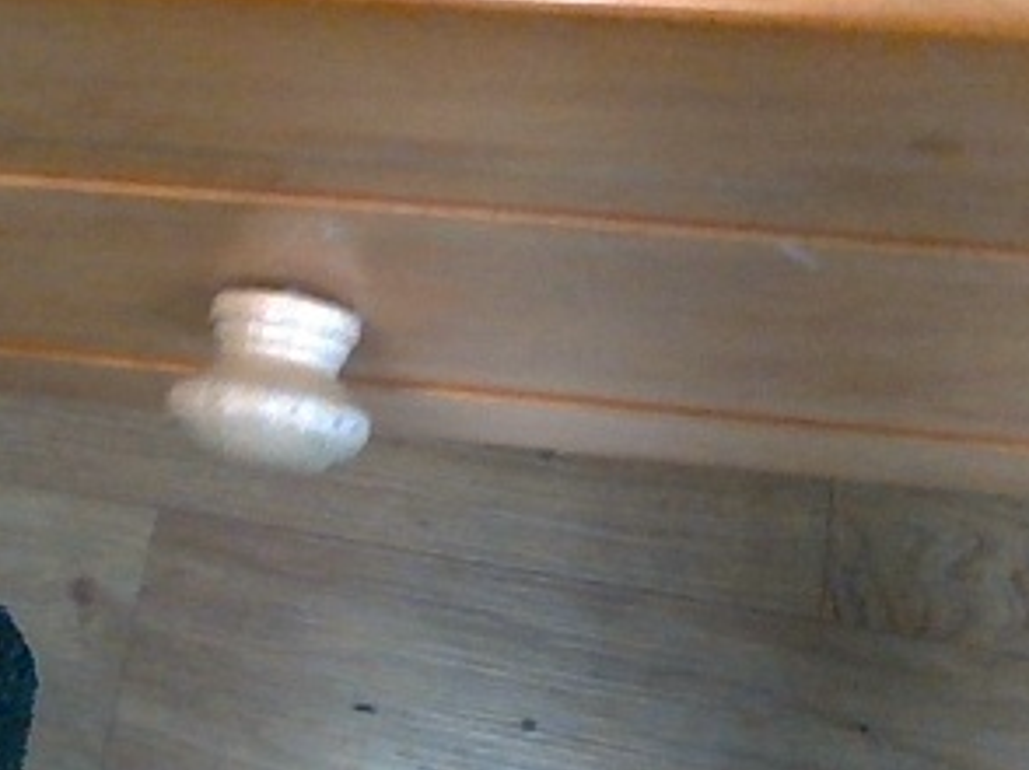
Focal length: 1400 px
- Is a knob in the frame?
- yes
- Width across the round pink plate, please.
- not in the image
